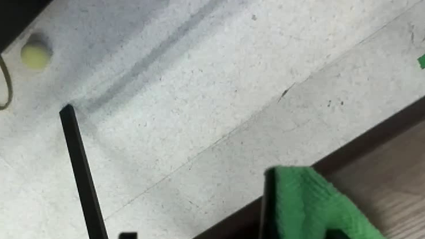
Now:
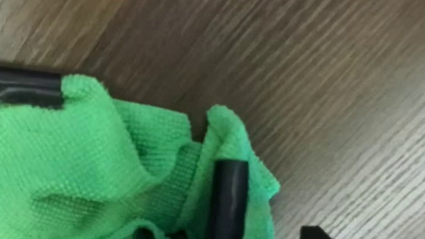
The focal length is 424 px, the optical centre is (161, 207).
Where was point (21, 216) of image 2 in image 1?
out of view
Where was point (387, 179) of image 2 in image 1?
out of view
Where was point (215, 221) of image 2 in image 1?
moved
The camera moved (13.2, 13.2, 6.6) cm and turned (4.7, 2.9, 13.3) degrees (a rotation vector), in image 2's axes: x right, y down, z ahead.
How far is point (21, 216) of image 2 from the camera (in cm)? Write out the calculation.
Same point in image 1: out of view, so can't triangulate
Depth ≈ 16.0 cm
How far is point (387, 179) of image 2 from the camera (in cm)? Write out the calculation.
Same point in image 1: out of view, so can't triangulate
Depth ≈ 17.8 cm
